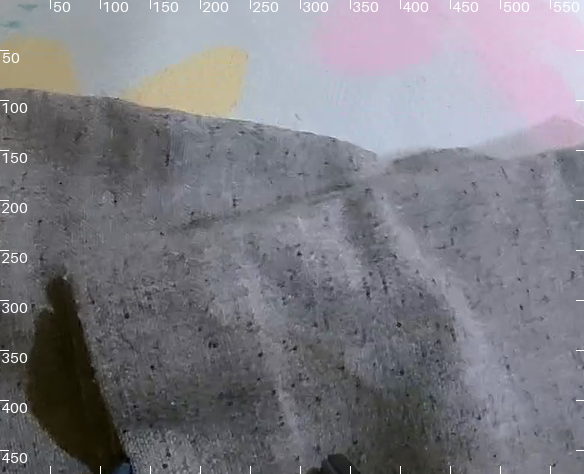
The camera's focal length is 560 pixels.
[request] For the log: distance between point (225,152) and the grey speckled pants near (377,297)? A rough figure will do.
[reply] The direct distance between point (225,152) and the grey speckled pants near (377,297) works out to 7 centimetres.
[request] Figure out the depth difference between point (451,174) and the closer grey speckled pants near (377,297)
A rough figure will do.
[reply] The range offset of point (451,174) beyond the grey speckled pants near (377,297) is 4 centimetres.
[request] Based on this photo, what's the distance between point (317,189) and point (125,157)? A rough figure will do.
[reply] The distance separating point (317,189) and point (125,157) is roughly 6 centimetres.
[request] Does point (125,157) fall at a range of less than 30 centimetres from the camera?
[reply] Yep.
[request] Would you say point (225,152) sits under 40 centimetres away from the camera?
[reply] Yep.
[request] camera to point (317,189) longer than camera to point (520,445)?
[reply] Yep.
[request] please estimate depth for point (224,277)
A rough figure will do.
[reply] Point (224,277) has a depth from the camera of 15 centimetres.
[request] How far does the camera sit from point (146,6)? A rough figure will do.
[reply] Seen from the camera, point (146,6) lies at a depth of 28 centimetres.
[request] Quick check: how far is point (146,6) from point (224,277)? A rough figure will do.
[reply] Measured in 3D, the distance from point (146,6) to point (224,277) is 19 centimetres.
